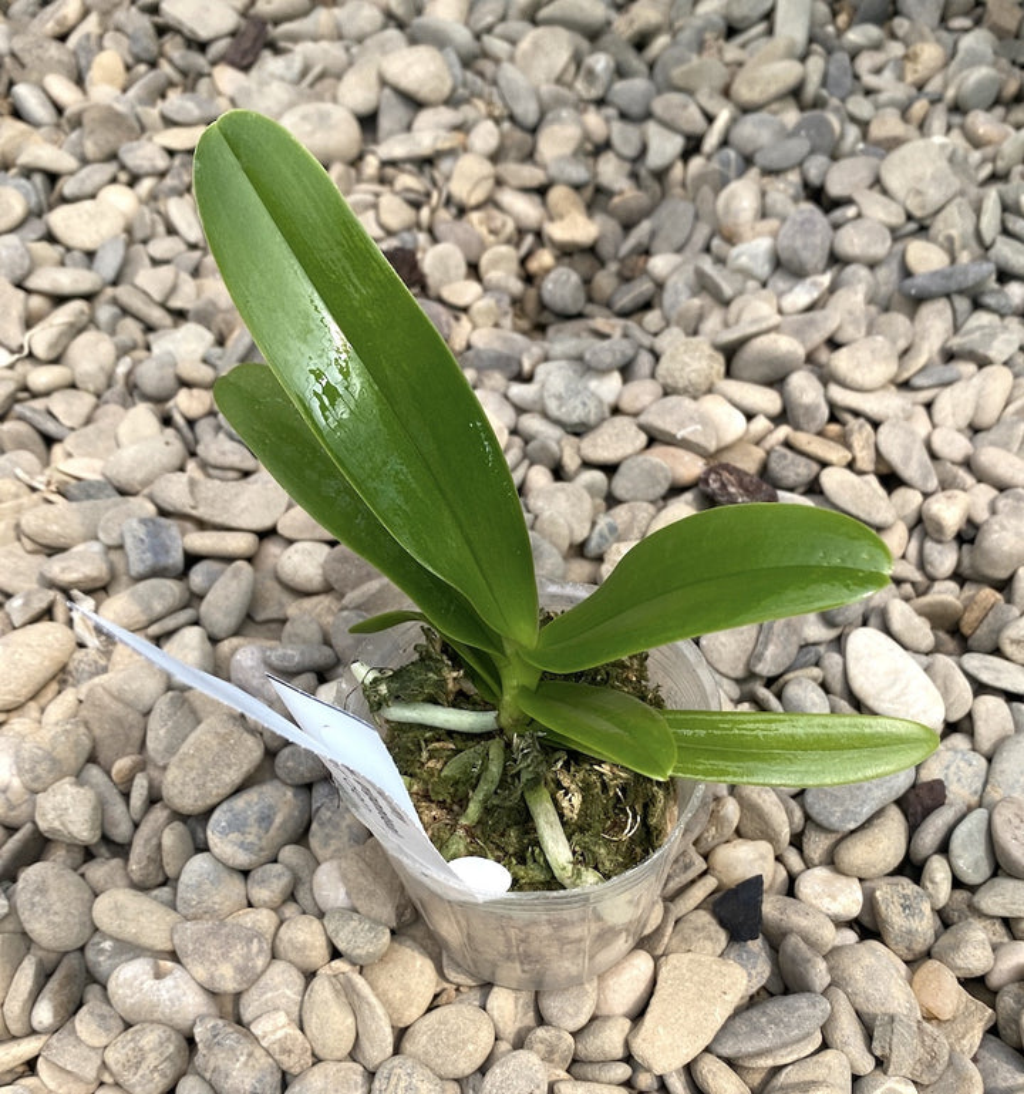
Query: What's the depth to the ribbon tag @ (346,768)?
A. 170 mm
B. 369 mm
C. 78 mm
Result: B
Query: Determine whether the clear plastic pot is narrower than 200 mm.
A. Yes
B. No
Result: A
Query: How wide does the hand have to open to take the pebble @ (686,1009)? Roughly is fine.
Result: 21 mm
